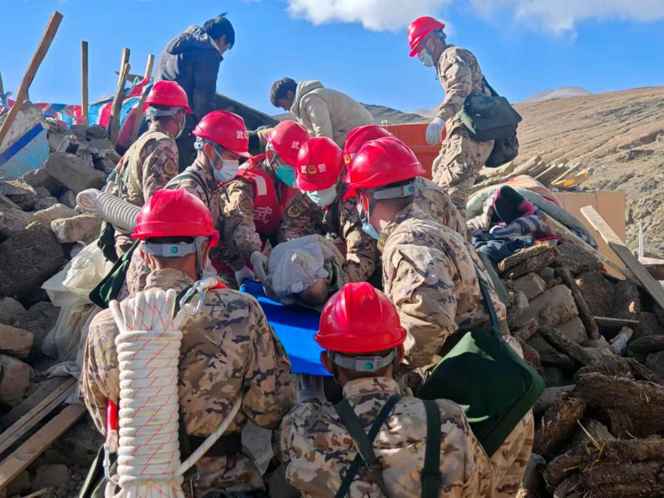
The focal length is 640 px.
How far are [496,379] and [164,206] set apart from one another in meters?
1.43

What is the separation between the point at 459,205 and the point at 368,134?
6.63 ft

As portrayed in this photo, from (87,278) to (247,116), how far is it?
16.8ft

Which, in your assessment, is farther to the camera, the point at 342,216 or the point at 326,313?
the point at 342,216

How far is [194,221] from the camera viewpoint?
2.52 meters

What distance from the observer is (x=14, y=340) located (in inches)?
173

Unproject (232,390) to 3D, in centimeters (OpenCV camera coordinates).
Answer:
(-36, 51, 232)

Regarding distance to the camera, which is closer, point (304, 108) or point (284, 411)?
point (284, 411)

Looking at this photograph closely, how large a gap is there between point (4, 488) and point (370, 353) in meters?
2.37

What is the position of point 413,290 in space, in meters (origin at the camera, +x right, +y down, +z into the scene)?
(0.33, 0.17, 2.58)

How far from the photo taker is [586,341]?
4.71 m

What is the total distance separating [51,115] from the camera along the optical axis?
13.2m

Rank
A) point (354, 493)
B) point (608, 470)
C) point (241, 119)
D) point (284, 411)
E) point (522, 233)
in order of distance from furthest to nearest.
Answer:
point (522, 233)
point (241, 119)
point (608, 470)
point (284, 411)
point (354, 493)

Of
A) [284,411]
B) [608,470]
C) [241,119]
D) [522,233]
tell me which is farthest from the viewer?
[522,233]

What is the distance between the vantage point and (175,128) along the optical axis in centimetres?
472

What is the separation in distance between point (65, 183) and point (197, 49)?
2240 mm

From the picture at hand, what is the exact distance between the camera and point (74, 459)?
381 centimetres

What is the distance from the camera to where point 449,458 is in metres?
2.06

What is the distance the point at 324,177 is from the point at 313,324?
992mm

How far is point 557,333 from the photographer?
171 inches

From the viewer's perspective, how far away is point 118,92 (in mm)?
9884

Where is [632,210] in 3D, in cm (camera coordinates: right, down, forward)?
(839, -106, 1788)

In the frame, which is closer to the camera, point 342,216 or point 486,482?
point 486,482
